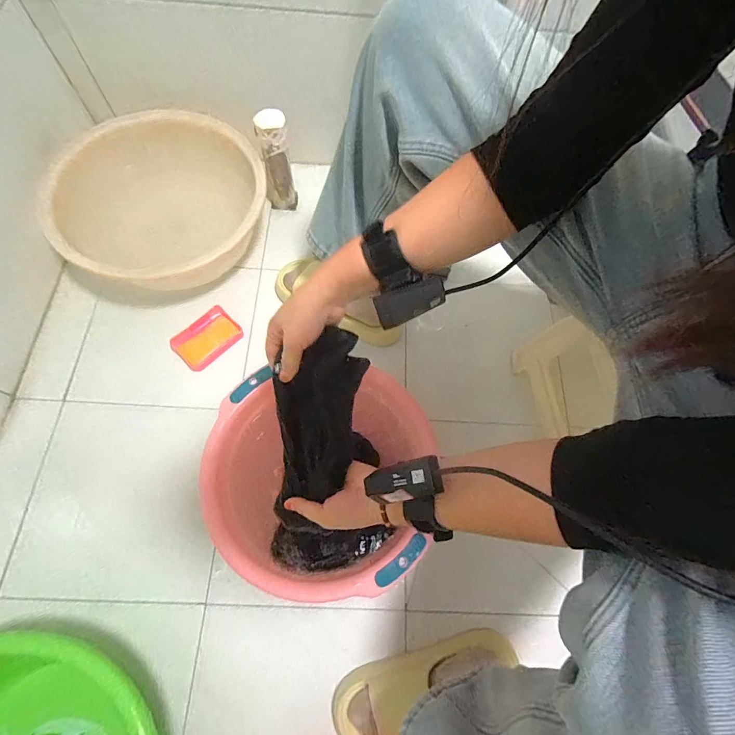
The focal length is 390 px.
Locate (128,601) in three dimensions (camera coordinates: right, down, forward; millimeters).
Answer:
(-353, 344, 582)

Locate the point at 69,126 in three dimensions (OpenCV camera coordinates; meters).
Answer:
(-0.625, -0.505, 0.828)

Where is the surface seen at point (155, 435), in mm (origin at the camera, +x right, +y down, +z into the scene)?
(-356, 114, 662)

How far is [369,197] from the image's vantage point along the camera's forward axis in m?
0.53

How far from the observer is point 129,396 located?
70.0cm

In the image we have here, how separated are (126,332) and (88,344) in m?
0.07

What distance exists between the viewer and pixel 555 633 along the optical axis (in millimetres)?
621

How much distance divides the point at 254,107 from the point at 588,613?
96.4 cm

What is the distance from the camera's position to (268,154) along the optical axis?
737 millimetres

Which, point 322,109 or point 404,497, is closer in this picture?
point 404,497

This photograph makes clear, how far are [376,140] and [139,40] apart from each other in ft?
2.03

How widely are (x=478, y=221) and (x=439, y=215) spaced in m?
0.04

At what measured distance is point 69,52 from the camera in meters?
0.73

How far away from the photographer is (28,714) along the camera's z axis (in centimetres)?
52.8

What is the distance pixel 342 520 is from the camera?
0.43 m

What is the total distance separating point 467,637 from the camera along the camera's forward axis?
1.911ft

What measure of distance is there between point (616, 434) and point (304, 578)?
0.41 m

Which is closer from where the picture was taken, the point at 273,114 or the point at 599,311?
the point at 599,311

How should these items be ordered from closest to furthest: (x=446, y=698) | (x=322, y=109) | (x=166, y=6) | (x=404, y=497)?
(x=404, y=497) < (x=446, y=698) < (x=166, y=6) < (x=322, y=109)

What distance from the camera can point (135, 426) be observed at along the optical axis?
0.67 metres

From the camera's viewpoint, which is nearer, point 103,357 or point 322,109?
point 103,357

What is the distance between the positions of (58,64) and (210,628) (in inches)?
40.50

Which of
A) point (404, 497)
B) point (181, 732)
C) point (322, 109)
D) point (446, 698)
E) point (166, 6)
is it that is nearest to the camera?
point (404, 497)
